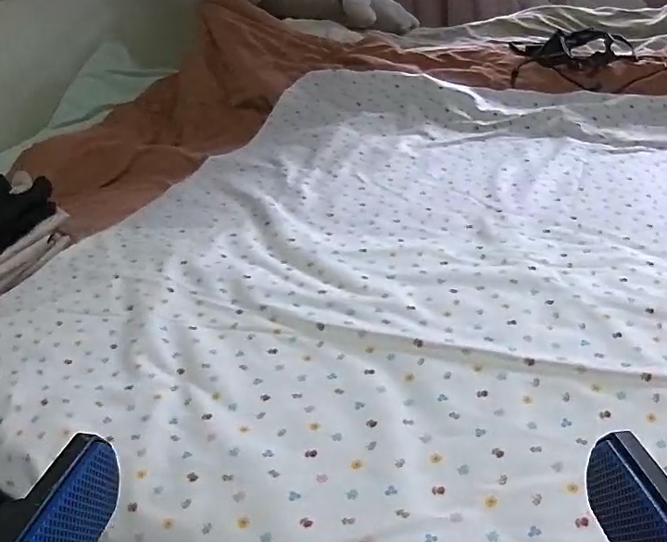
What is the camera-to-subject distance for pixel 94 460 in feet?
0.325

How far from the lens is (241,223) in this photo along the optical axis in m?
0.631

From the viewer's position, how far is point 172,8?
1.584 metres

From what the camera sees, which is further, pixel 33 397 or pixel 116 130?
pixel 116 130

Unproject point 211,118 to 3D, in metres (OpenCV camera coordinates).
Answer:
(-0.239, -0.298, 1.070)

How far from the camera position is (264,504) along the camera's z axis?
0.959 ft

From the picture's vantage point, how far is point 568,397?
32.0 centimetres

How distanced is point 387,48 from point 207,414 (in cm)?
82.6

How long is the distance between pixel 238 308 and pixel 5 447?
22.2 cm

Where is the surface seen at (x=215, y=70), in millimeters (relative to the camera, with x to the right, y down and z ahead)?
(-246, -413, 1112)

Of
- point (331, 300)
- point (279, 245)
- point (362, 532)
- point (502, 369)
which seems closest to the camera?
point (362, 532)

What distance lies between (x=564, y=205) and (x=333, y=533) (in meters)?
0.407

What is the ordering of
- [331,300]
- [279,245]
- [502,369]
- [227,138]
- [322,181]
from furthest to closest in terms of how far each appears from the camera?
[227,138] → [322,181] → [279,245] → [331,300] → [502,369]

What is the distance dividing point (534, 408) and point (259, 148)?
25.64 inches

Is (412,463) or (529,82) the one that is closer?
(412,463)

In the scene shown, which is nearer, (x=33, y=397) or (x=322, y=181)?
(x=33, y=397)

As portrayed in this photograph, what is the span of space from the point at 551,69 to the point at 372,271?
1.839 ft

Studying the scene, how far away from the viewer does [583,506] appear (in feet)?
0.829

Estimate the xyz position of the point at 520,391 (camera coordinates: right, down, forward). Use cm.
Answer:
(11.5, 7.4, 33.3)

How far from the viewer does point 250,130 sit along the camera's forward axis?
100.7 centimetres

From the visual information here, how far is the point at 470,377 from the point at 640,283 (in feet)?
0.556

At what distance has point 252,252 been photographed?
0.565m

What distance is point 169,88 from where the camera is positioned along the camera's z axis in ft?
3.621
